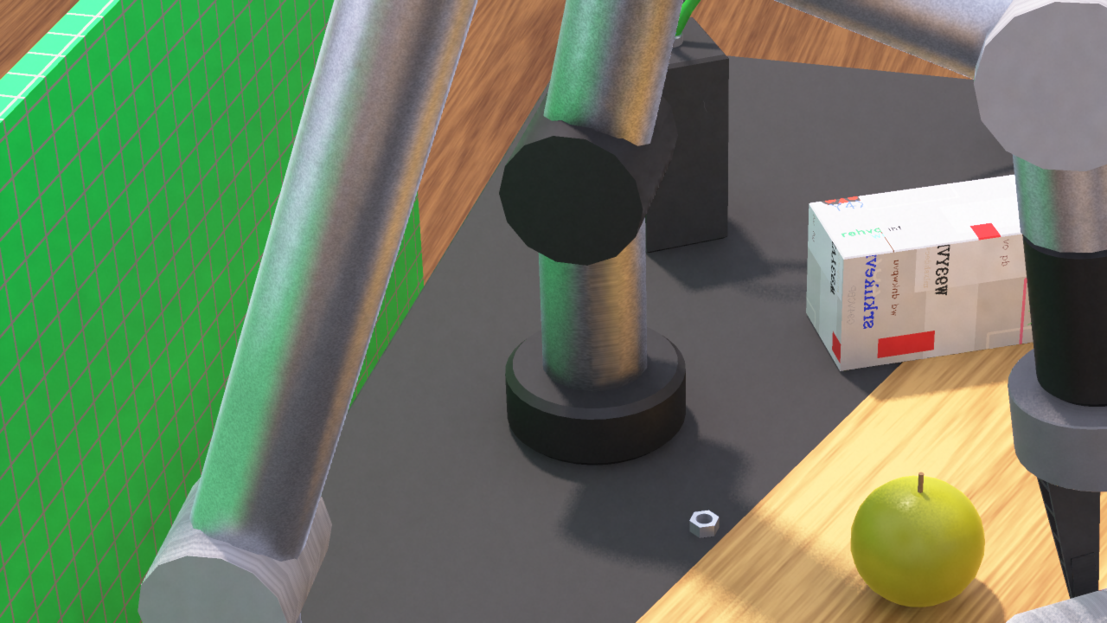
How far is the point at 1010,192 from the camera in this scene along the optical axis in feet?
4.587

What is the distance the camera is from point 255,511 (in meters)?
1.040

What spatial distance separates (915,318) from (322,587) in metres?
0.357

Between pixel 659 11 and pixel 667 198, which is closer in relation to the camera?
pixel 659 11

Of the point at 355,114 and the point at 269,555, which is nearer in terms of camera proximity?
the point at 355,114

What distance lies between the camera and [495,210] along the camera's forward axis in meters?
1.543

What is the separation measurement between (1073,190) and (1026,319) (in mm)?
503

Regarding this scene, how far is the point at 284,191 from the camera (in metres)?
0.973

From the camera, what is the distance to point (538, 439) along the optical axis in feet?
4.326

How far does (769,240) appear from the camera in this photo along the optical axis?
59.20 inches

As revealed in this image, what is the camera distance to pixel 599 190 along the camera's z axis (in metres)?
1.235

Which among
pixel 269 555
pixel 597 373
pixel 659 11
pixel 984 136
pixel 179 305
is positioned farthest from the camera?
pixel 984 136

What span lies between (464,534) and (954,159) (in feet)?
1.537

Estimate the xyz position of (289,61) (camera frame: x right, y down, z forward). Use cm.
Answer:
(-16.1, -15.2, 156.8)

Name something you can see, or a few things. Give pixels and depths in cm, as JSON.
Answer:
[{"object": "nut", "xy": [704, 523], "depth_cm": 127.2}]

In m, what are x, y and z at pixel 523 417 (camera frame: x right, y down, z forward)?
(-0.015, 0.054, 1.320)

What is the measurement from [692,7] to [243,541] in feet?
1.703

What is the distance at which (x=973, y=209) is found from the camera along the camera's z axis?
1.383 m
